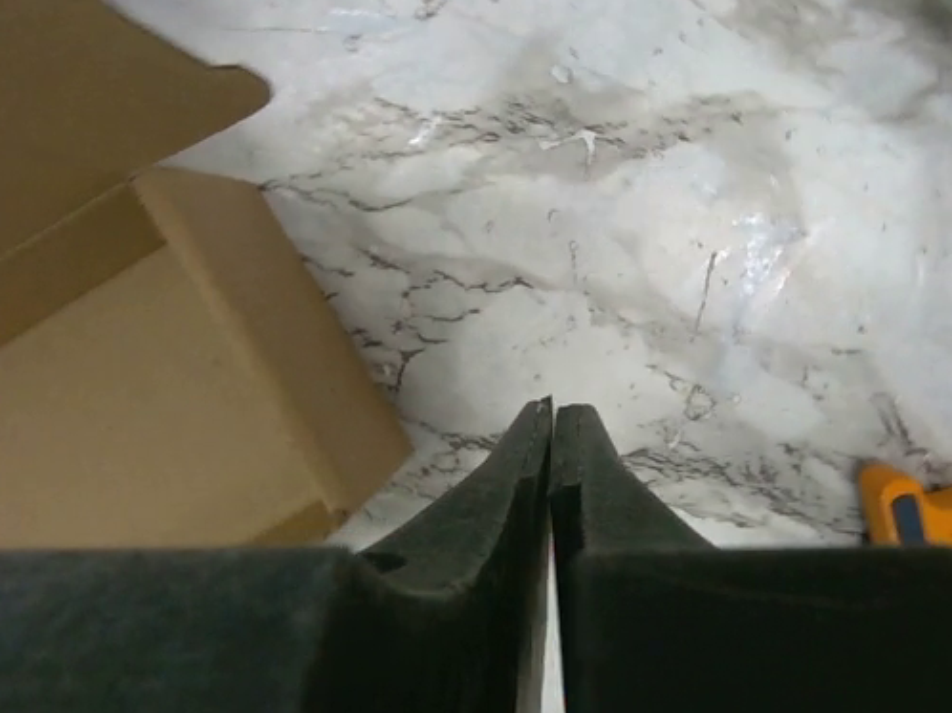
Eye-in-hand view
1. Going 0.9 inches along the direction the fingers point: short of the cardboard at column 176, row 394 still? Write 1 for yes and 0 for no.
1
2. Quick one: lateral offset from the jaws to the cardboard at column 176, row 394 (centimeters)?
left by 11.6
